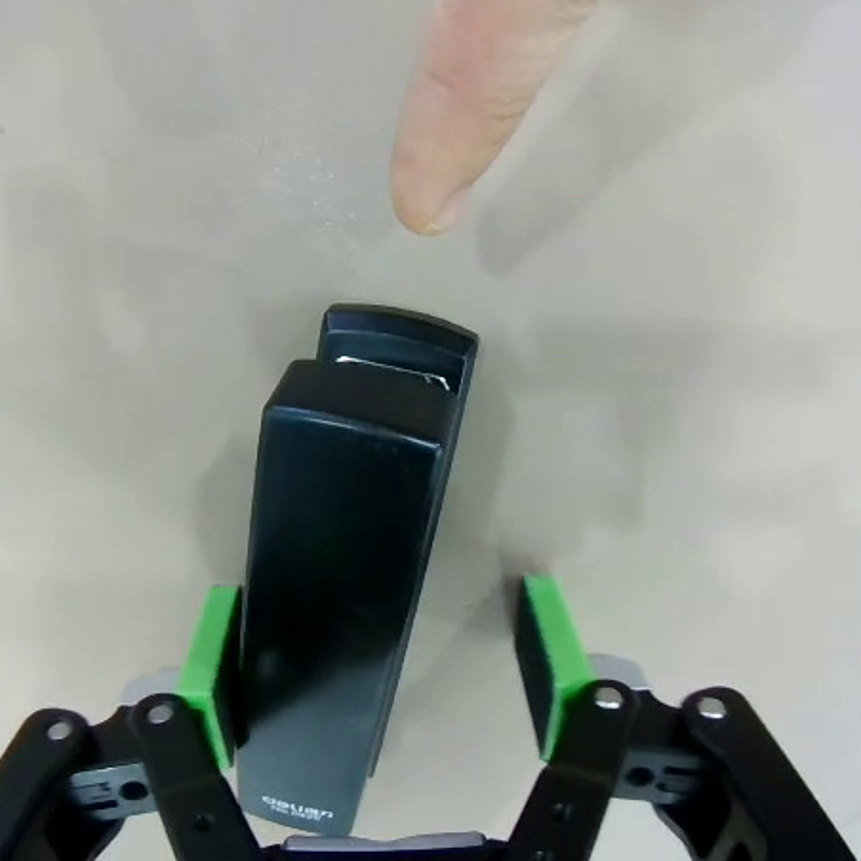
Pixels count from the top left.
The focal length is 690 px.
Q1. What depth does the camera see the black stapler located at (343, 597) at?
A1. 0.103 meters

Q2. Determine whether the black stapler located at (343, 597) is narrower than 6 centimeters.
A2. yes

